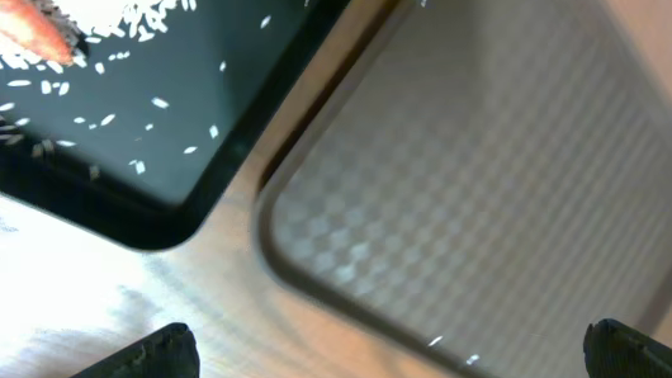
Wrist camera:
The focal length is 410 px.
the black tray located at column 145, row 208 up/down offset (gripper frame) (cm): down by 3
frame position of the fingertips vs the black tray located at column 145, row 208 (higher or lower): lower
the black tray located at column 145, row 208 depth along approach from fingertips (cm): 13
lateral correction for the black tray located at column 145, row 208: left
